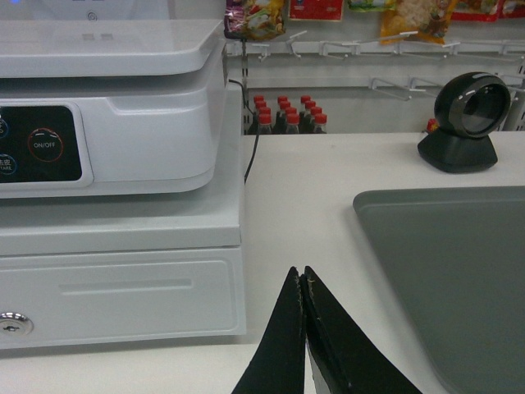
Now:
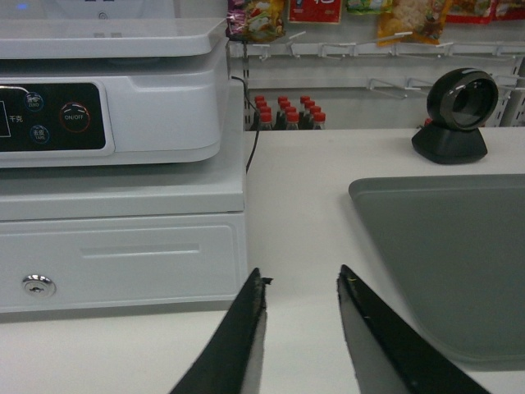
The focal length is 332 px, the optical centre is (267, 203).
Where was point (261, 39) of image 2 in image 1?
[260, 37]
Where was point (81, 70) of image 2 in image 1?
[53, 90]
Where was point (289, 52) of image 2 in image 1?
[290, 51]
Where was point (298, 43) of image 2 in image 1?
[298, 42]
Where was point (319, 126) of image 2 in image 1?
[320, 128]
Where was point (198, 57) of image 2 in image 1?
[187, 74]
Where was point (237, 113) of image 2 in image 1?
[234, 122]
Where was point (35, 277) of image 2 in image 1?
[10, 314]
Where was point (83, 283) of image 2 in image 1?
[63, 321]
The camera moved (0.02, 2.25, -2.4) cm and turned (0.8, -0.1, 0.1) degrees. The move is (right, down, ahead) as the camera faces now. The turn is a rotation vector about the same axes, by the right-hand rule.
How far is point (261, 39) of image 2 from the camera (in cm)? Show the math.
In image 1: (260, 37)
Lens distortion: small
Without the rotation = (260, 37) rotated by (-0.8, 0.1, -0.1) degrees = (260, 43)
Disparity in y = 43 - 39 = 4 px, too small to triangulate
Estimated depth: about 98.6 cm
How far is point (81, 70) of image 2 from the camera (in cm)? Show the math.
In image 1: (53, 90)
Lens distortion: small
Without the rotation = (53, 90) rotated by (-0.8, 0.1, -0.1) degrees = (55, 96)
Disparity in x = 55 - 81 = -26 px
Pixels from centre = 55 - 267 = -212 px
Depth = (focal length * move right - pixels from centre * move ahead) / disparity = (332 * 0.02 - (-212) * (-2.4)) / (-26) = (6.64 - 508.8) / (-26) = -502.16 / (-26) = 19.3 cm
